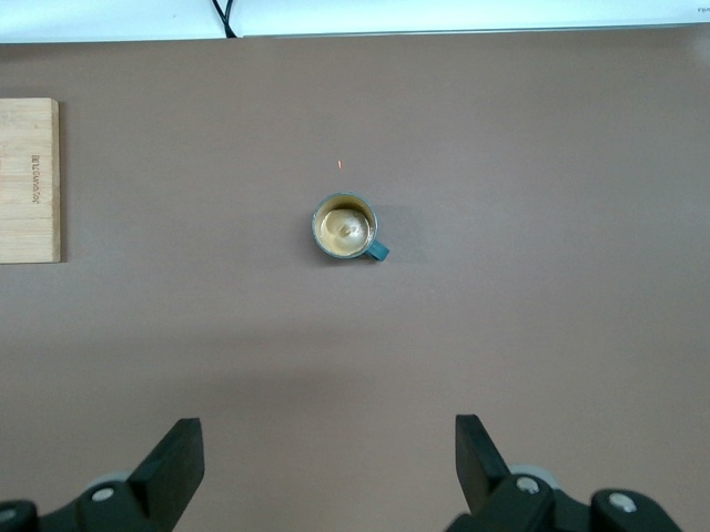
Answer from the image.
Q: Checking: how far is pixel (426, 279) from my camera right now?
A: 63.3cm
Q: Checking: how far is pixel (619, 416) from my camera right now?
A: 63.1cm
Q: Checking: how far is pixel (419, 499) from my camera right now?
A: 62.7cm
